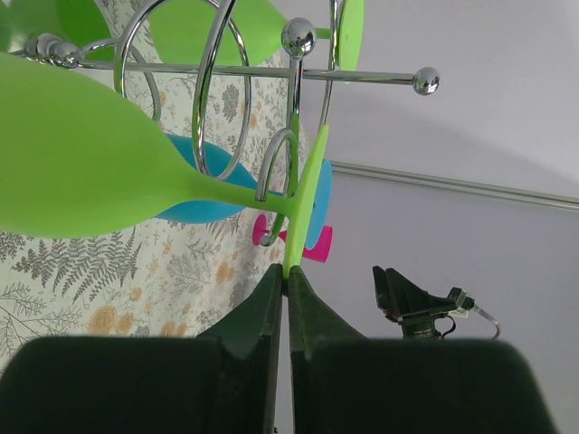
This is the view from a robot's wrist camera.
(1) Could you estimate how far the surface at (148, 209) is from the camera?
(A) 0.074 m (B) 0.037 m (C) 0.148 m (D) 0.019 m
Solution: C
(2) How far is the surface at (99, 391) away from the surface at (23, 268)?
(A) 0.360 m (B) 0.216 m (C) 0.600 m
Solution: A
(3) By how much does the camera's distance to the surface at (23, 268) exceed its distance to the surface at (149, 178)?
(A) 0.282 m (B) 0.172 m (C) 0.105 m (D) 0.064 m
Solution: B
